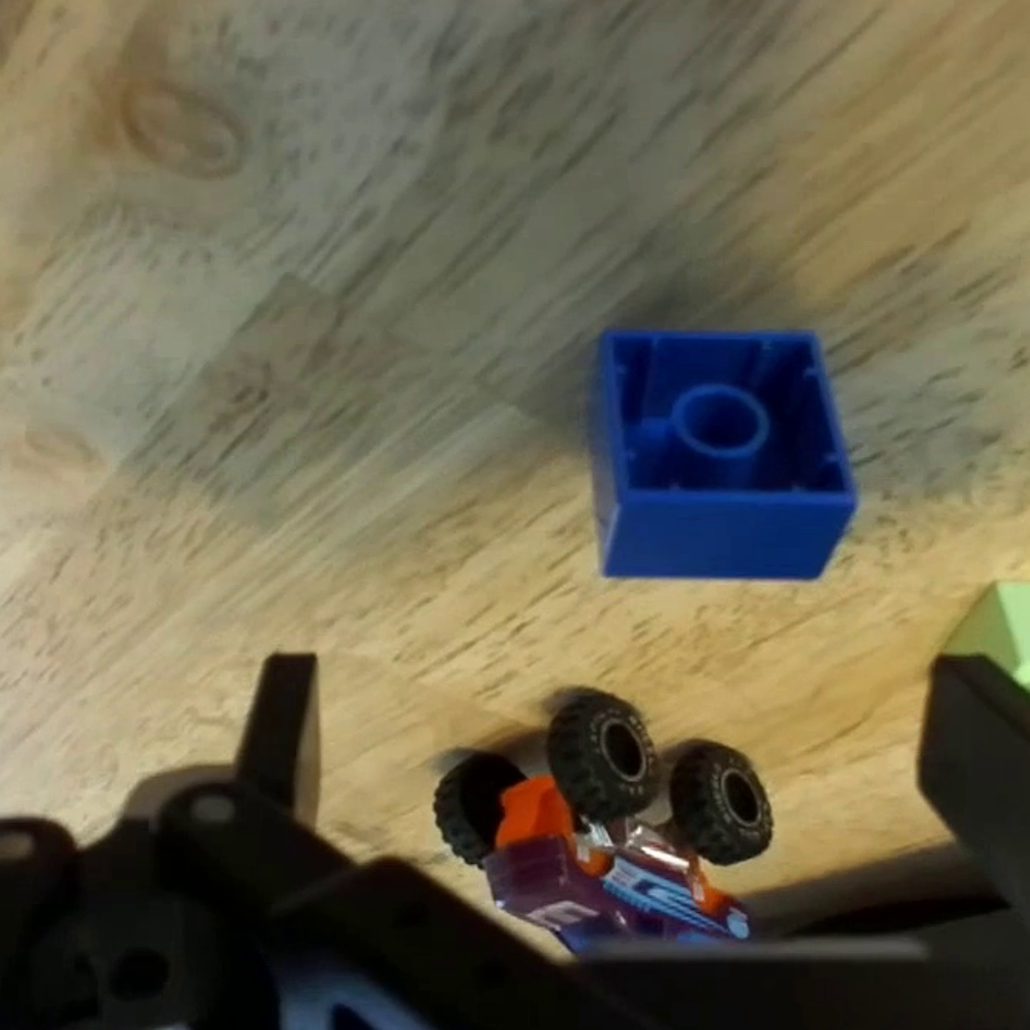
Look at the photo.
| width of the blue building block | 3.3 centimeters |
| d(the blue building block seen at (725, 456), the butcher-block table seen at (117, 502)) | 11.0 centimeters |
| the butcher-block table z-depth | 20.5 centimeters |
